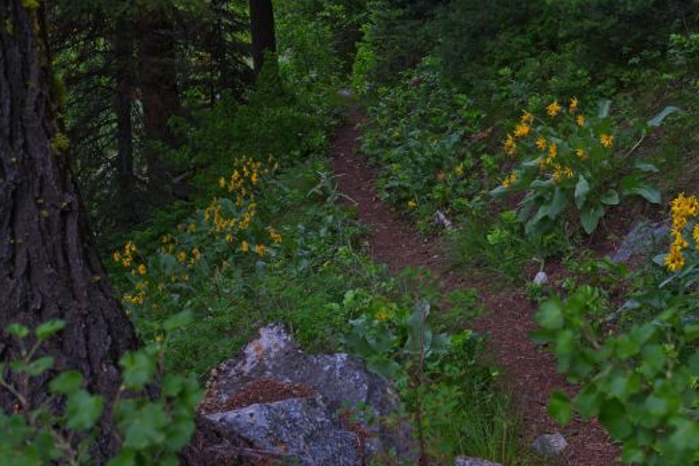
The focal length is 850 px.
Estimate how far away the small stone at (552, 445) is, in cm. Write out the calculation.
Edge pixels: (532, 444), (568, 444)
True span ≈ 18.7 cm
Span in pixels = 568 - 532 = 36 px
Distance from the camera = focal length · true span / span in pixels = 850 · 18.7 / 36 = 441.5 cm
